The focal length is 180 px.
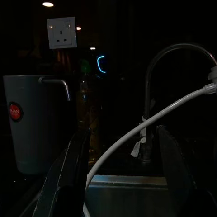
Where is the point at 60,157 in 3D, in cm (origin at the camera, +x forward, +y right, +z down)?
(7.9, -2.0, 2.1)

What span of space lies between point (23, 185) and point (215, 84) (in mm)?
451

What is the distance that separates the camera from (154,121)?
370 millimetres

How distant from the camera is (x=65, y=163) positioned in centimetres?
7.5

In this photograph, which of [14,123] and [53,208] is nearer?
[53,208]

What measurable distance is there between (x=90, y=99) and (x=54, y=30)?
23.2cm

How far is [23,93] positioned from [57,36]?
0.682 ft

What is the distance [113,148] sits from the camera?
360 millimetres

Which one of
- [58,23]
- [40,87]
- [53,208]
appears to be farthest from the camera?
[58,23]

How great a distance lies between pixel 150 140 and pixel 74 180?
39.5 cm

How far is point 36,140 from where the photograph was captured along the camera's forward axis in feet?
1.439

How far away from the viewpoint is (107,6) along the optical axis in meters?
0.491

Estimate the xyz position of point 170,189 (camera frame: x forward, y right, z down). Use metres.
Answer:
(0.088, 0.029, 0.039)

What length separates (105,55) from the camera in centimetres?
51.7

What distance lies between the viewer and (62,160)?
7.6cm

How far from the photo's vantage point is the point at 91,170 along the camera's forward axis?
0.339 meters

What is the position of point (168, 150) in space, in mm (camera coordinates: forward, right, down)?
(92, 30, 21)

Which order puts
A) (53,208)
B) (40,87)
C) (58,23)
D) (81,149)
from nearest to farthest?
(53,208)
(81,149)
(40,87)
(58,23)

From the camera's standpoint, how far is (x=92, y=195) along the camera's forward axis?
0.454 meters

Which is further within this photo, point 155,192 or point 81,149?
point 155,192

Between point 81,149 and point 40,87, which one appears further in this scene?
point 40,87

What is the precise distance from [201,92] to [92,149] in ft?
0.986
